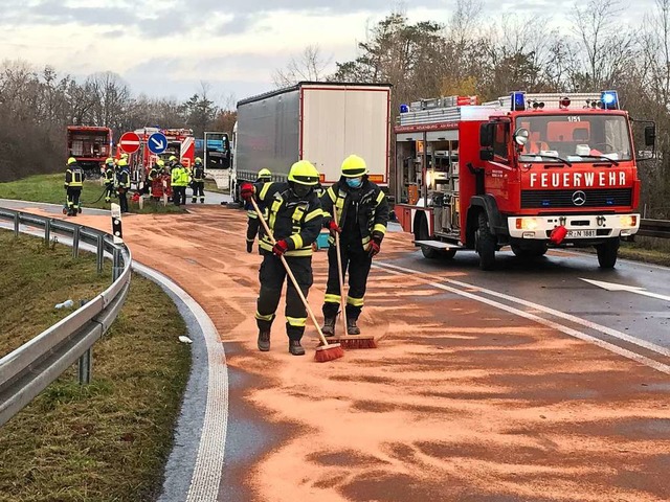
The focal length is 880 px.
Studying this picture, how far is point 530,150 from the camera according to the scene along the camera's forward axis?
1375 centimetres

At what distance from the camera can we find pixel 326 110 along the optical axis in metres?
21.3

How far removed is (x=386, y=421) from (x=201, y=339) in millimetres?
3400

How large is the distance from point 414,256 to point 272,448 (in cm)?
1216

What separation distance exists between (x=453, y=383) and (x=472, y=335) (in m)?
2.12

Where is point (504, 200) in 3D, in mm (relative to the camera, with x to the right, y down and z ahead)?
(2688, -807, 13922)

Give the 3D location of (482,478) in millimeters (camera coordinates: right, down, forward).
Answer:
(806, 1248, 4801)

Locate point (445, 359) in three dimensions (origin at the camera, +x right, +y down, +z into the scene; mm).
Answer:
(996, 977, 7898)

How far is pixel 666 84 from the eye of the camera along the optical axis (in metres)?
29.5

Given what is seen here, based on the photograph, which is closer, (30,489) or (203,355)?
(30,489)

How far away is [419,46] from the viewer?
48.5m

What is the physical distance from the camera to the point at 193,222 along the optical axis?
25531 millimetres

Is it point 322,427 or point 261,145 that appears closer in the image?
point 322,427

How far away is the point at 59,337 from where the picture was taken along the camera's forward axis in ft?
18.0

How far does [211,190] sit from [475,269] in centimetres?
3805

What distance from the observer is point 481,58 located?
142 feet

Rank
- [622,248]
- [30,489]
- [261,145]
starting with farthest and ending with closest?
1. [261,145]
2. [622,248]
3. [30,489]

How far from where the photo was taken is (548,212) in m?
13.6

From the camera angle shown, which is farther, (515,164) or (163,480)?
(515,164)

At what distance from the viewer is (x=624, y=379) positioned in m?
7.08

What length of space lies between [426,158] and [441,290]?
4971mm

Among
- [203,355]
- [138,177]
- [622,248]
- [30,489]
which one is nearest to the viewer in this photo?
[30,489]

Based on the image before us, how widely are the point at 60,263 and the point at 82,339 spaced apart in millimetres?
10661
